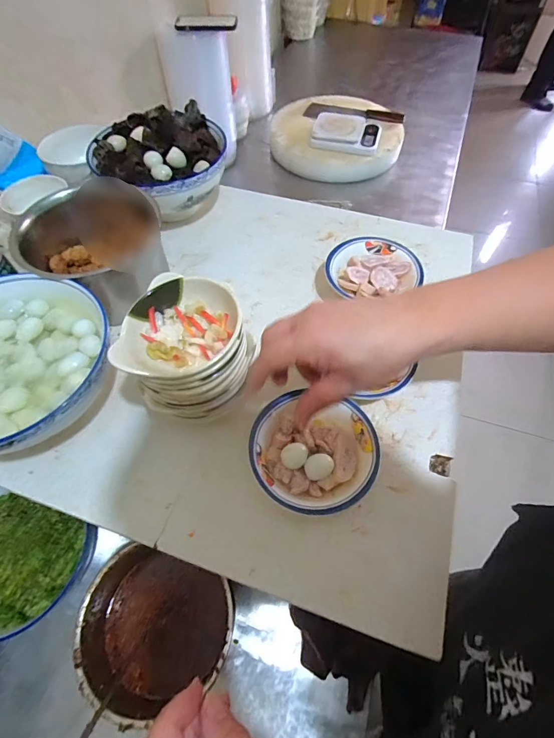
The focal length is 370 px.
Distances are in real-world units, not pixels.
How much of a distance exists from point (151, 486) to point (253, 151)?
3.976 feet

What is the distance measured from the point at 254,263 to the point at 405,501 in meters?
0.384

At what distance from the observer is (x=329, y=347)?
0.276m

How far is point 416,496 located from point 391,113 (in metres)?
1.309

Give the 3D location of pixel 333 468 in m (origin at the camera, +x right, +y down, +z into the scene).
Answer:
(0.055, 0.097, 0.358)

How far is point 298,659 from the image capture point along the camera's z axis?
0.484 meters

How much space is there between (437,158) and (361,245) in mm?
894

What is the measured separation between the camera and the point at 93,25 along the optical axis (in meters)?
0.773

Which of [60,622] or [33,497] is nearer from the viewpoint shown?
[33,497]

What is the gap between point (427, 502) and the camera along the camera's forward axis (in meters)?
0.367

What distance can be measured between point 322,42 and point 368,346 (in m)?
2.064

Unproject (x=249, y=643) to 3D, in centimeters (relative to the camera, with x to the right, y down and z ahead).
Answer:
(-3.8, 37.0, 49.6)

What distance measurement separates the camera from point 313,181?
111.7 centimetres

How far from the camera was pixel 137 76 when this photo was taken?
89.5cm

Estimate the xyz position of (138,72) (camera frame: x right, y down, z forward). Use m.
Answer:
(-0.338, -0.724, 0.896)

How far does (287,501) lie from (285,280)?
0.321 m

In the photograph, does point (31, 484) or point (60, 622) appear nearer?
point (31, 484)

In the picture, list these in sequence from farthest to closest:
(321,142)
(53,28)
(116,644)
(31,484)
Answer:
1. (321,142)
2. (53,28)
3. (116,644)
4. (31,484)

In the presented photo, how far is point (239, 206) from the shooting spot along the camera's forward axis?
629 mm

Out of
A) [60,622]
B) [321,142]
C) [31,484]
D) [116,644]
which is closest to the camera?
[31,484]

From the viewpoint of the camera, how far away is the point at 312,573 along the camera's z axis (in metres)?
0.342

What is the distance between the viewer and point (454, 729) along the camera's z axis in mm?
241

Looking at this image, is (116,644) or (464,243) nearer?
(116,644)
